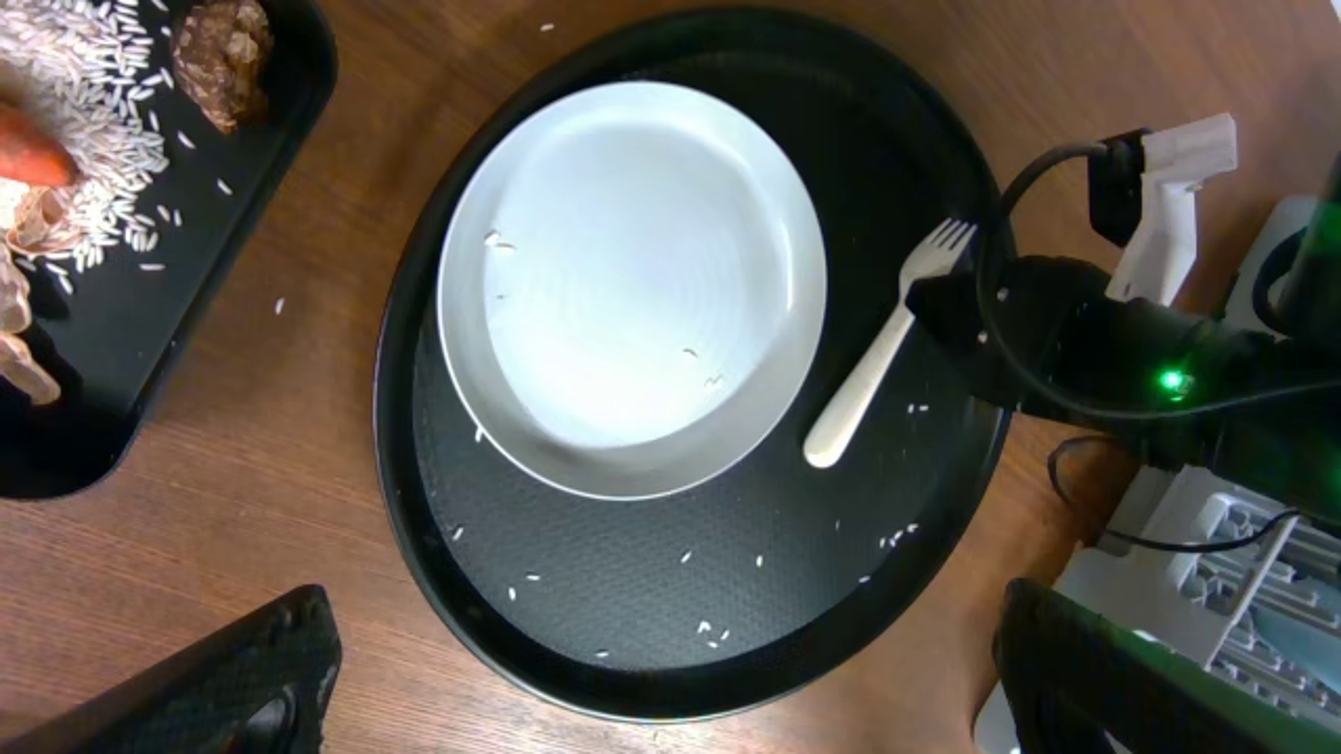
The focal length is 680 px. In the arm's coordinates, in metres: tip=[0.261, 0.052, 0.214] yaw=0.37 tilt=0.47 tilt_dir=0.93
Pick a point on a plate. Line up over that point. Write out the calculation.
Plate: at (631, 273)
Spot straight below the gripper: (469, 352)
Gap right in the picture ~ 0.075 m
Gap up in the picture ~ 0.033 m
Picture right, in the arm's axes = (cos(yaw), sin(yaw)) = (cos(0.37), sin(0.37)) = (0.932, 0.362)
Picture up, in the arm's axes = (-sin(yaw), cos(yaw)) = (-0.362, 0.932)
Move = gap right * picture right + gap up * picture up = 0.075 * (0.932, 0.362) + 0.033 * (-0.362, 0.932) = (0.058, 0.058) m
Target = tip + move = (0.261, 0.052) + (0.058, 0.058) = (0.319, 0.110) m
Distance to move = sqrt(0.058**2 + 0.058**2) = 0.082 m
Already lined up (within 0.02 m)? 0.082 >= 0.02, so no
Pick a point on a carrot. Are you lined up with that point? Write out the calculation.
Carrot: at (34, 158)
Spot straight below the gripper: (469, 352)
Gap right in the picture ~ -0.134 m
Gap up in the picture ~ 0.074 m
Picture right, in the arm's axes = (cos(yaw), sin(yaw)) = (cos(0.37), sin(0.37)) = (0.932, 0.362)
Picture up, in the arm's axes = (-sin(yaw), cos(yaw)) = (-0.362, 0.932)
Move = gap right * picture right + gap up * picture up = -0.134 * (0.932, 0.362) + 0.074 * (-0.362, 0.932) = (-0.152, 0.020) m
Target = tip + move = (0.261, 0.052) + (-0.152, 0.020) = (0.109, 0.072) m
Distance to move = sqrt((-0.152)**2 + 0.020**2) = 0.153 m
Lined up (within 0.02 m)? 0.153 >= 0.02, so no
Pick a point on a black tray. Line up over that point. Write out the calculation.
Black tray: at (110, 334)
Spot straight below the gripper: (469, 352)
Gap right in the picture ~ -0.126 m
Gap up in the picture ~ 0.015 m
Picture right, in the arm's axes = (cos(yaw), sin(yaw)) = (cos(0.37), sin(0.37)) = (0.932, 0.362)
Picture up, in the arm's axes = (-sin(yaw), cos(yaw)) = (-0.362, 0.932)
Move = gap right * picture right + gap up * picture up = -0.126 * (0.932, 0.362) + 0.015 * (-0.362, 0.932) = (-0.123, -0.032) m
Target = tip + move = (0.261, 0.052) + (-0.123, -0.032) = (0.138, 0.020) m
Distance to move = sqrt((-0.123)**2 + (-0.032)**2) = 0.127 m
Already lined up (within 0.02 m)? 0.127 >= 0.02, so no
